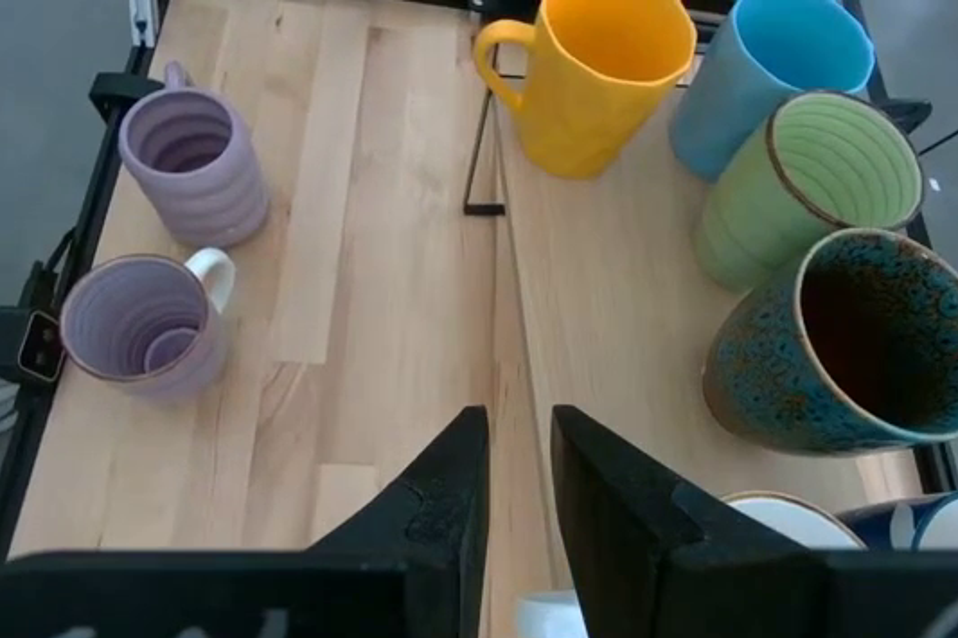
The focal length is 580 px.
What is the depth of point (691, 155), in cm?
39.9
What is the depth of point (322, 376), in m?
0.47
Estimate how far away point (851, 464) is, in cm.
34.8
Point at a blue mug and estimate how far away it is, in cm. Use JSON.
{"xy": [791, 45], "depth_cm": 35.8}
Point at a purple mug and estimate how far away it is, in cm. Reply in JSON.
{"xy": [184, 137], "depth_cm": 44.6}
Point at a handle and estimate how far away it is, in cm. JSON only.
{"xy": [209, 261], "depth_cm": 39.7}
